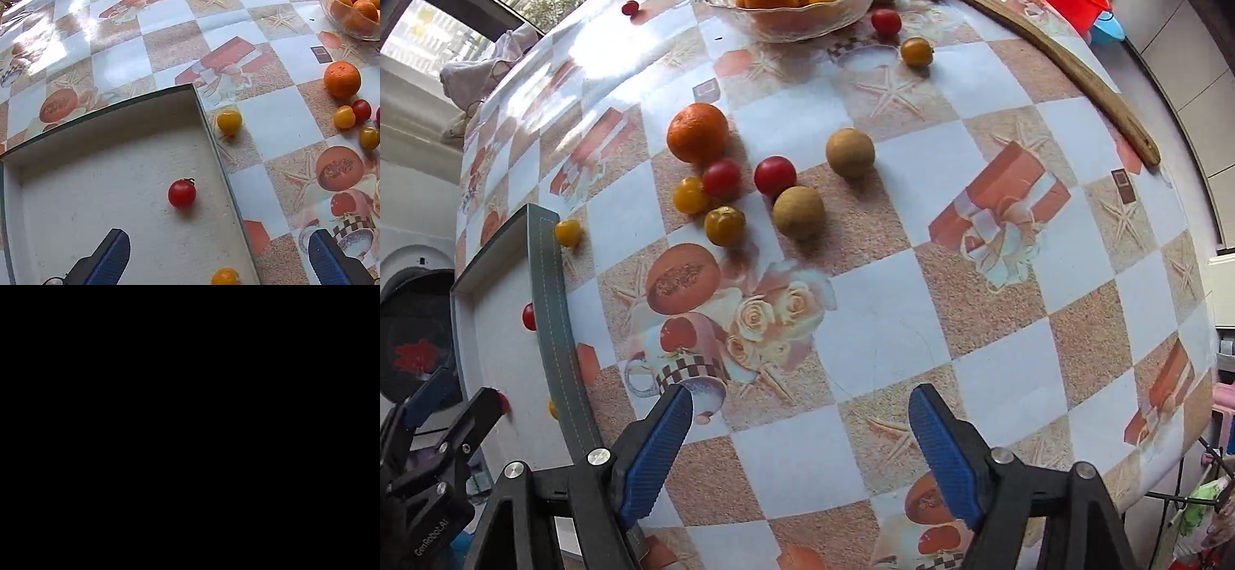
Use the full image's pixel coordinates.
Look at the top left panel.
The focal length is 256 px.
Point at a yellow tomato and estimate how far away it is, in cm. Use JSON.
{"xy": [228, 122], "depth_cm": 21.1}
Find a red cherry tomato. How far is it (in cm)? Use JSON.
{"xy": [181, 193], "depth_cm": 18.9}
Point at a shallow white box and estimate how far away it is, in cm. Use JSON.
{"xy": [84, 169], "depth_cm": 21.3}
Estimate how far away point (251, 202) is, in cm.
20.8
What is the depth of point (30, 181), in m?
0.210
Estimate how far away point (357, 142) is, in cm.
22.4
